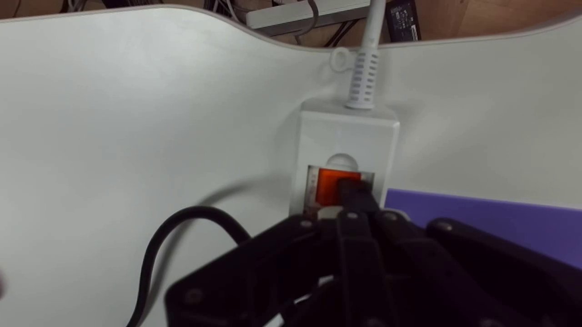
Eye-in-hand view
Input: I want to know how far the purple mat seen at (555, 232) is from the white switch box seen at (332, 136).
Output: Estimated: 16.4 cm.
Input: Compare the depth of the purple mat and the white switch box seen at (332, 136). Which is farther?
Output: The purple mat sits farther back.
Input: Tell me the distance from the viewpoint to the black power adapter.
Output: About 81.4 cm.
